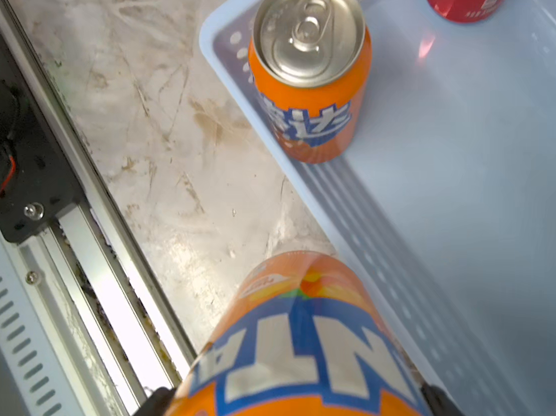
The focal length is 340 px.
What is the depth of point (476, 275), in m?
0.251
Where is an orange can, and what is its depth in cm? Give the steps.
Position in the image: (311, 52)
Opposite edges: (256, 86), (371, 49)
Apparent span = √((371 − 256)² + (86 − 49)²) = 121 px
Physical span ≈ 5.9 cm
Depth = focal length × physical span / apparent span = 340 × 5.9 / 121 = 16.6 cm
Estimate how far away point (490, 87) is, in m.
0.266
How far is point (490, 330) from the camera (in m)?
0.246
